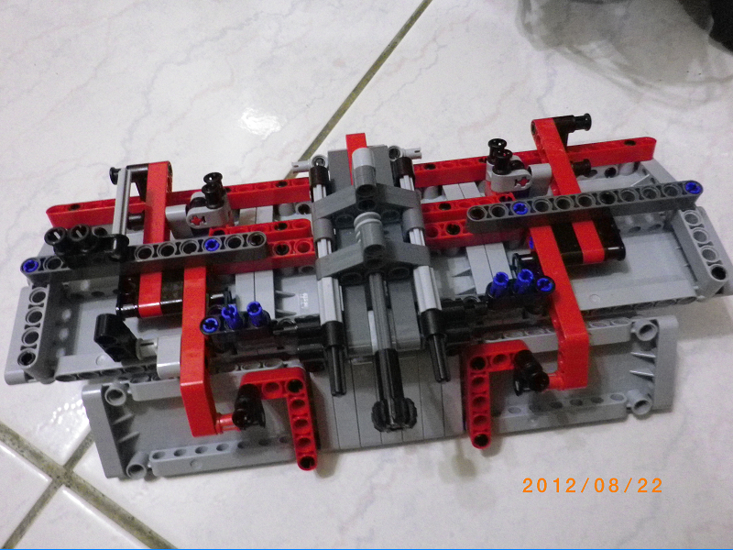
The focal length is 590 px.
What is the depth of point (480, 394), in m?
0.212
